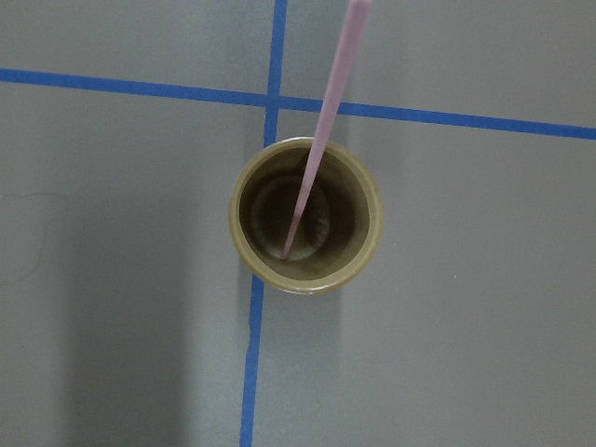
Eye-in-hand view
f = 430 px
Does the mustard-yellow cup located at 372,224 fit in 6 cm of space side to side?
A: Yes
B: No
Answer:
B
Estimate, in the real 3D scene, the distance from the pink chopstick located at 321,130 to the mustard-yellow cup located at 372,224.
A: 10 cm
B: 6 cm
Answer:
B
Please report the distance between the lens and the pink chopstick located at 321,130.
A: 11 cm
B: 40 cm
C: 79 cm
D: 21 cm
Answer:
D
